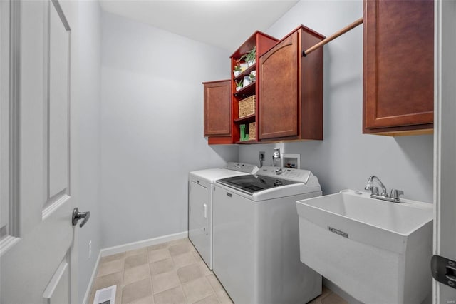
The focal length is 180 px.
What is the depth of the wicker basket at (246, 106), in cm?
221.3
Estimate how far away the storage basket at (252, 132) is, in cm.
217.1
